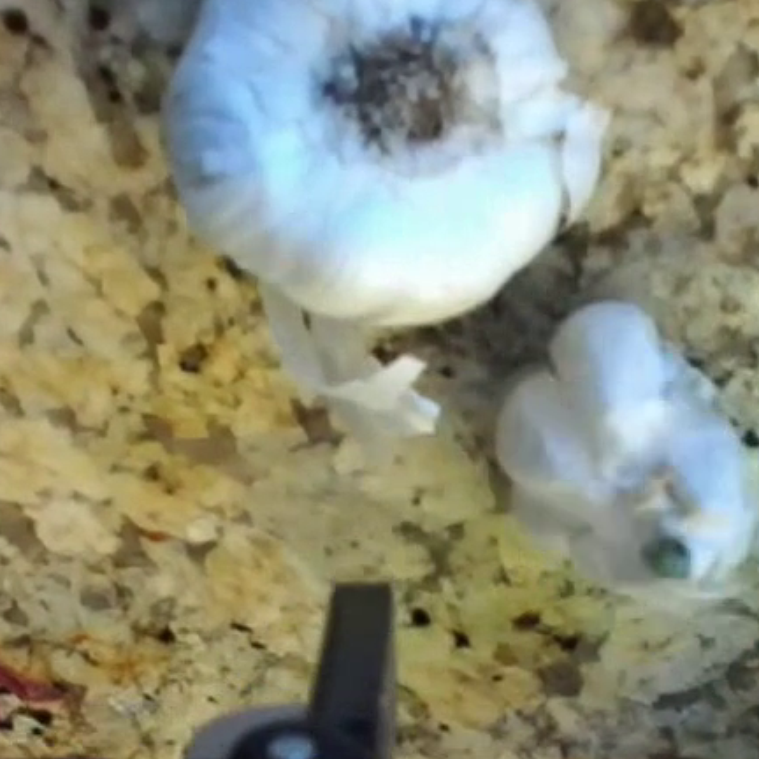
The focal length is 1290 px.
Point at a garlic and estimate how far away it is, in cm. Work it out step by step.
Position in the image: (385, 143)
Endpoints: (192, 36), (526, 263)
Size in pixels = √((526 - 192)² + (263 - 36)²) = 404 px
Actual size ≈ 5.8 cm
Depth = focal length × actual size / size in pixels = 1290 × 5.8 / 404 = 18.5 cm
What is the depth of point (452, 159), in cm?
18.5
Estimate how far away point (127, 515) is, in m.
0.28
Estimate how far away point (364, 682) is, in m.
0.13
